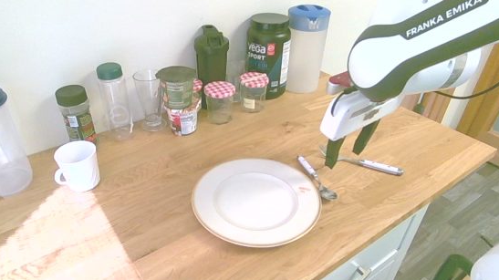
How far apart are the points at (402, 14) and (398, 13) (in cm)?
0.6
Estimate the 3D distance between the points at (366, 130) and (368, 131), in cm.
0.4
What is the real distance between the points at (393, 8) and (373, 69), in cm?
13.2
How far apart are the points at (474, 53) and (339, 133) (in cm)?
22.2
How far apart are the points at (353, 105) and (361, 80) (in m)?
0.127
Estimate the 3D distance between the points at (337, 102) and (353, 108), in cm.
3.7
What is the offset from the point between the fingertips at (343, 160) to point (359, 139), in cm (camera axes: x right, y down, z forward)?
3.3, -4.4, -0.4
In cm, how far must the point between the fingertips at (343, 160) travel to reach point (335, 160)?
5.7
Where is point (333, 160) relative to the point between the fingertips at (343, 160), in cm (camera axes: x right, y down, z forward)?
-3.6, 0.2, -4.7
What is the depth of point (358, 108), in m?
0.619
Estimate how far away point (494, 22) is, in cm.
34.5
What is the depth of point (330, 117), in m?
0.614
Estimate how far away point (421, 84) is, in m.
0.470
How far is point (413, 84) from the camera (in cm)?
46.2
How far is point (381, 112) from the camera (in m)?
0.683
